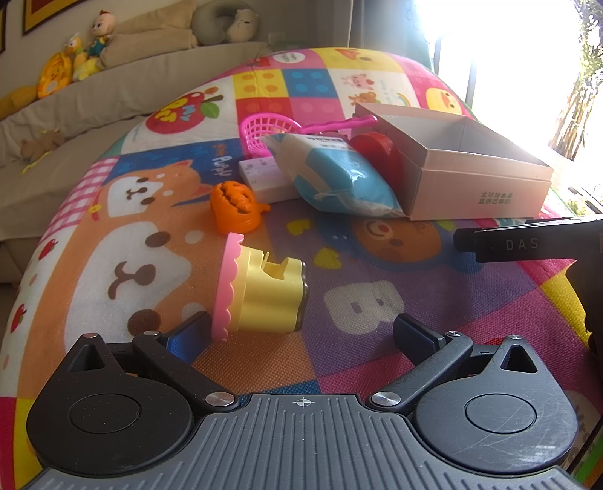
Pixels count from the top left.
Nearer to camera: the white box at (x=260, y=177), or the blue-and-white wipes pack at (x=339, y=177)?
It looks like the blue-and-white wipes pack is nearer.
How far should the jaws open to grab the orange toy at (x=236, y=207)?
Somewhere near 4.9 centimeters.
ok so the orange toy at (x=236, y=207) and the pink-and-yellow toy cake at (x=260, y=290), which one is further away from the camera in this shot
Probably the orange toy.
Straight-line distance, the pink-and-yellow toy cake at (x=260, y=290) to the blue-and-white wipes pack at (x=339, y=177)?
The distance is about 11.2 centimeters.
